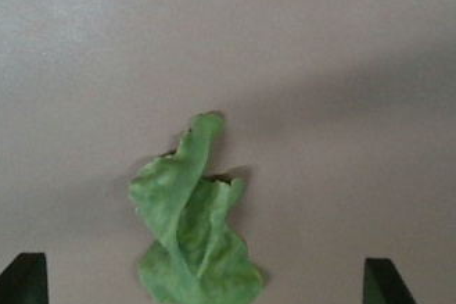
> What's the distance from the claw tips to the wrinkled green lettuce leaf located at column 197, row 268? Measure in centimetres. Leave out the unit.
13.7
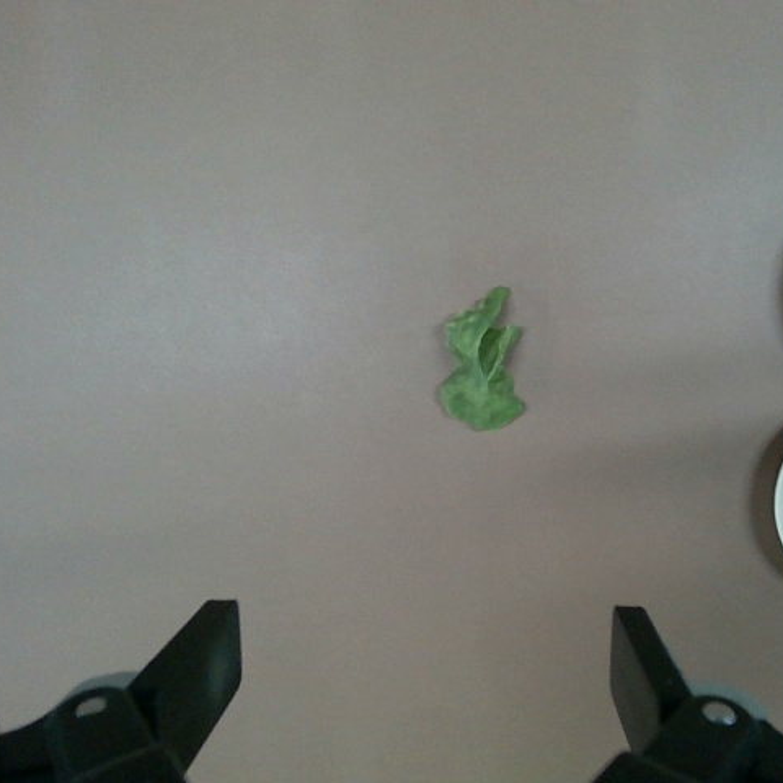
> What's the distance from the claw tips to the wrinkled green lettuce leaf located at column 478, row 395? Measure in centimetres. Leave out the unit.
39.2
